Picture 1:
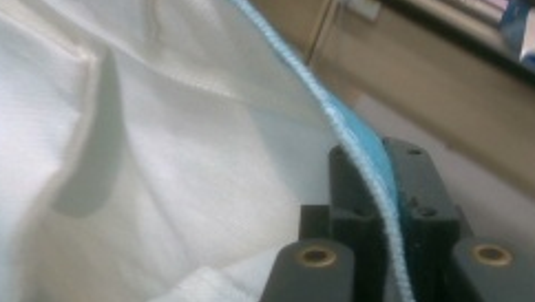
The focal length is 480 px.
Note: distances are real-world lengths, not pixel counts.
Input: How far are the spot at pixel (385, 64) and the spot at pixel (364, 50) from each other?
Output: ~0.11 m
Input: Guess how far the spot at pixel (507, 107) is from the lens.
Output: ~1.47 m
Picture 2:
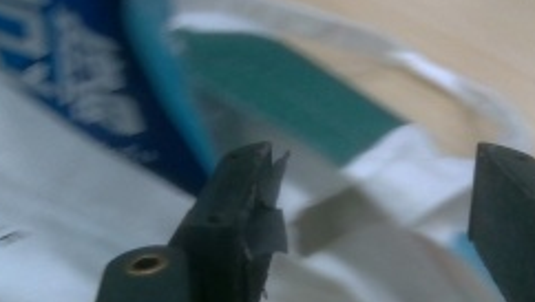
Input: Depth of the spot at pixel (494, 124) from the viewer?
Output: ~0.32 m
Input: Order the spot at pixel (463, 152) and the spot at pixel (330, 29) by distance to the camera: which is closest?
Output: The spot at pixel (463, 152)
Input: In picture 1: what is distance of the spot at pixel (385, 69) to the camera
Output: ~1.73 m
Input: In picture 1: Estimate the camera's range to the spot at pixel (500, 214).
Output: ~2.04 m
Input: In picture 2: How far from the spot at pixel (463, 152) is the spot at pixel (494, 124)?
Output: ~0.04 m
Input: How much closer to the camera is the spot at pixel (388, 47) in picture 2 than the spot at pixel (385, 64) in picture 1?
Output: 1.34 m
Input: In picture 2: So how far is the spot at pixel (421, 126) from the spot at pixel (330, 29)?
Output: ~0.13 m
